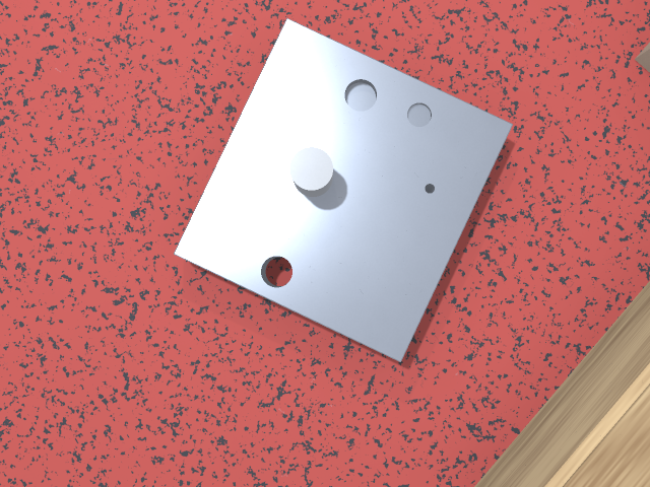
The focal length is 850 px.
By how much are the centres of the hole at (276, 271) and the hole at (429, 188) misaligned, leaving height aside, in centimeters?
about 8.6 centimetres
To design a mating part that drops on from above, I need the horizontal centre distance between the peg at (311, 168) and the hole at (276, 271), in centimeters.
about 5.0 centimetres
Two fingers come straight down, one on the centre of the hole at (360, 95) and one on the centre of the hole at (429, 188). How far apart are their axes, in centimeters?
about 5.8 centimetres
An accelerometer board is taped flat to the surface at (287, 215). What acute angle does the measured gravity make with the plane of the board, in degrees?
about 90°
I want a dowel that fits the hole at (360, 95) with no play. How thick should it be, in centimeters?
about 1.6 centimetres
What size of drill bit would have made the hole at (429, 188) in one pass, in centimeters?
about 0.5 centimetres
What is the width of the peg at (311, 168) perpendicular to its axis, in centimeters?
about 2.0 centimetres
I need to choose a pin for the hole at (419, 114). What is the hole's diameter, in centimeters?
about 1.2 centimetres
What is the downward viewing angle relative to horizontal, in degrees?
about 88°
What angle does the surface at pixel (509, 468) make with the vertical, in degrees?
about 0°
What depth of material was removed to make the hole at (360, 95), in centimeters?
about 0.8 centimetres
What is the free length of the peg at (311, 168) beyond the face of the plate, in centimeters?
about 3.5 centimetres
